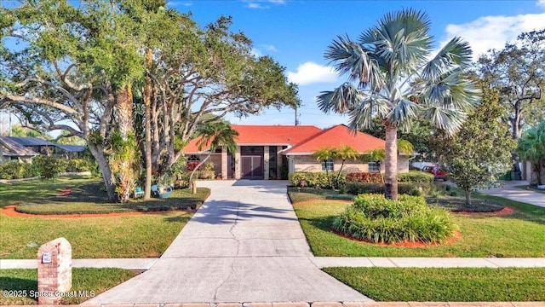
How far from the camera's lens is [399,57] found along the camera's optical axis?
413 inches

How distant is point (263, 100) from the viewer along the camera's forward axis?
18.4 m

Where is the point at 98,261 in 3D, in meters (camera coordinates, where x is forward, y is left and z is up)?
(7.81, 4.00, -2.47)

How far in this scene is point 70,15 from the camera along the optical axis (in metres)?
11.3

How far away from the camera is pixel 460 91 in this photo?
10.6 m

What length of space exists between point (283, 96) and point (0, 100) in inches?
488

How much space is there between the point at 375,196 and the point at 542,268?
4.97 meters

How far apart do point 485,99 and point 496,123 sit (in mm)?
1063

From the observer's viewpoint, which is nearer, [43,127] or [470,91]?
[470,91]

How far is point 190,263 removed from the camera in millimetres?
7699

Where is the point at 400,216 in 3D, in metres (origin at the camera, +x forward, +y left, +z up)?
(9.96, -3.75, -1.83)

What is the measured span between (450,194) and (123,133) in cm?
1744

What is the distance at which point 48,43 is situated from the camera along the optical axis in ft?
34.8

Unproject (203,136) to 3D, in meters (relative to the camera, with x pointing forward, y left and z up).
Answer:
(23.05, 4.64, 1.18)

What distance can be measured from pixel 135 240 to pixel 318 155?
1304cm

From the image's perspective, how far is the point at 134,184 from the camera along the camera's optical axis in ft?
54.7

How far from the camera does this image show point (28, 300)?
5633 mm

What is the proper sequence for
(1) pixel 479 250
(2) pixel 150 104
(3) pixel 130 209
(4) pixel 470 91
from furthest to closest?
(2) pixel 150 104 → (3) pixel 130 209 → (4) pixel 470 91 → (1) pixel 479 250

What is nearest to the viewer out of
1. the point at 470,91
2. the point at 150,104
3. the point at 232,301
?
the point at 232,301

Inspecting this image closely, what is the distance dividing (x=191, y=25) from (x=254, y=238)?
33.2 ft

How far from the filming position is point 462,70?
440 inches

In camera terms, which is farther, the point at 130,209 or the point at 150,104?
the point at 150,104

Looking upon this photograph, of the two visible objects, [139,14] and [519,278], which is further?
[139,14]
